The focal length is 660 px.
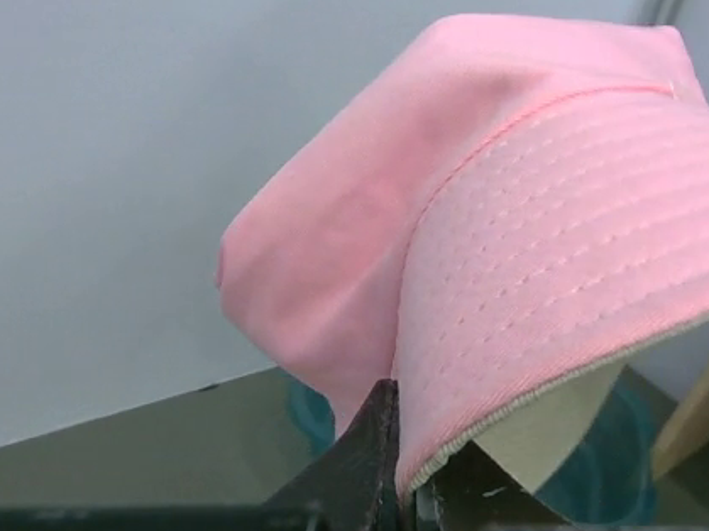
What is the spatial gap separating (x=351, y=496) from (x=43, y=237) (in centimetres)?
54.6

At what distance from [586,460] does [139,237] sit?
53.3 cm

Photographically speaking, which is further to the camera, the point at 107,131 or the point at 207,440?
the point at 207,440

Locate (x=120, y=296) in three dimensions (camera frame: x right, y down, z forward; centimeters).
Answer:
(-21.7, 3.0, 63.3)

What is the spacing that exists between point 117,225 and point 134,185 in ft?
0.13

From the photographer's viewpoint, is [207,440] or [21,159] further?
[207,440]

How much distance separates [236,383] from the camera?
76.4cm

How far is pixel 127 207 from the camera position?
1.936 ft

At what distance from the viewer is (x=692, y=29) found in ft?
2.68

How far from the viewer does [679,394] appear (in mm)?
872

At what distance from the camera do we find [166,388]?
72.2 centimetres

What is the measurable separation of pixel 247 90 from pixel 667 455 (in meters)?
0.57

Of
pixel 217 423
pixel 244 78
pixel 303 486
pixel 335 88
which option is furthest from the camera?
pixel 217 423

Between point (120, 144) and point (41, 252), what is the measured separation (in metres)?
0.11

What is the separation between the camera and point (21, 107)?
0.50 meters

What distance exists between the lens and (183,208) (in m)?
0.62

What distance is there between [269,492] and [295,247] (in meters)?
0.53

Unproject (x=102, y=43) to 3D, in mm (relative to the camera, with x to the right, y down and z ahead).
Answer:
(-186, -164, 514)

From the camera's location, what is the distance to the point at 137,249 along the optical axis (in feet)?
2.03

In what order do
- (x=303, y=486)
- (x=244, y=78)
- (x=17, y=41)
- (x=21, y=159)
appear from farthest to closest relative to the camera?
(x=244, y=78) > (x=21, y=159) > (x=17, y=41) > (x=303, y=486)

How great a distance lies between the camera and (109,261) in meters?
0.61

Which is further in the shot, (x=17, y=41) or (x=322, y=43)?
(x=322, y=43)

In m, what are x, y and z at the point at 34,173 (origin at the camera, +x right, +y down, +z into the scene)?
(-0.246, -0.070, 0.533)
